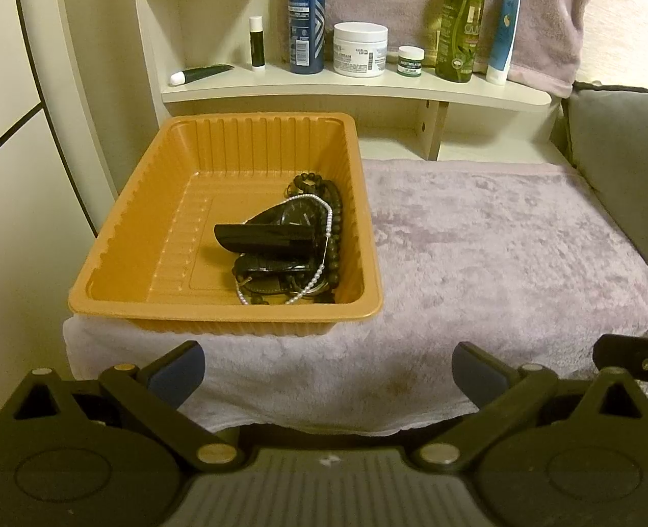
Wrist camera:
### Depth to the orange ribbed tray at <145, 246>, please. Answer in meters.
About 0.305 meters from the camera.

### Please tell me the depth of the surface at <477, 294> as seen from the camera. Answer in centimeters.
The depth is 30.3 centimeters.

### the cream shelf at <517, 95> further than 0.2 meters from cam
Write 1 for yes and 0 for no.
1

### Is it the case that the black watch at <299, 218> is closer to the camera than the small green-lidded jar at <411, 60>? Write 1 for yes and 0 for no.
1

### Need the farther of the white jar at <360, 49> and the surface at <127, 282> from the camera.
My answer is the white jar at <360, 49>.

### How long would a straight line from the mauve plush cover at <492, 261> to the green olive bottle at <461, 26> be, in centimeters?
Looks like 26.8 centimeters.

